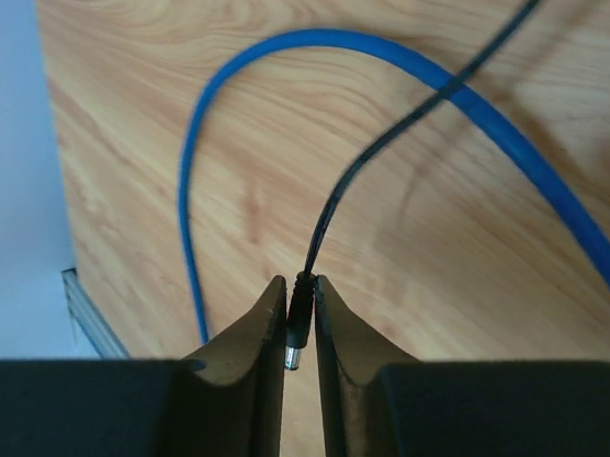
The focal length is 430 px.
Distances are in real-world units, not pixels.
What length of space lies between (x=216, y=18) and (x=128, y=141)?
0.150 meters

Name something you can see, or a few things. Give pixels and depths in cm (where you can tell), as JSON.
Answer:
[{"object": "barrel plug", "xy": [296, 322], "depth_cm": 13.7}, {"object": "blue network cable", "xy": [320, 41]}]

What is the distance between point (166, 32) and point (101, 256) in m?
0.291

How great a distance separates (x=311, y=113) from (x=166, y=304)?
23.9 centimetres

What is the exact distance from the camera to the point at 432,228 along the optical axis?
0.481 feet

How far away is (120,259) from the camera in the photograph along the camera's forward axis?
1.325ft

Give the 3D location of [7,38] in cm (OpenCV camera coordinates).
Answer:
(-29.1, -18.5, 40.9)

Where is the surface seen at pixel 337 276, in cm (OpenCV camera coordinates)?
(1.4, 2.1, 18.9)

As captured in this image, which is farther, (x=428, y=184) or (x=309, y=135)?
(x=309, y=135)

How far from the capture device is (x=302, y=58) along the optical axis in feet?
0.548

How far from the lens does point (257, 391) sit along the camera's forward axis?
0.061 m

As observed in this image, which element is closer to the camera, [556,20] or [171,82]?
[556,20]

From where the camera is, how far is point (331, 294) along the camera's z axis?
122mm

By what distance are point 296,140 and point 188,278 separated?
16.3 centimetres

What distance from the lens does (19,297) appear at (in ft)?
1.816

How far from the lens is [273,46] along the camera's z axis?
0.538ft

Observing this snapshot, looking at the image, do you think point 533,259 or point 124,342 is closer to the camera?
point 533,259

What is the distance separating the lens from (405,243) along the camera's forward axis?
0.157 meters
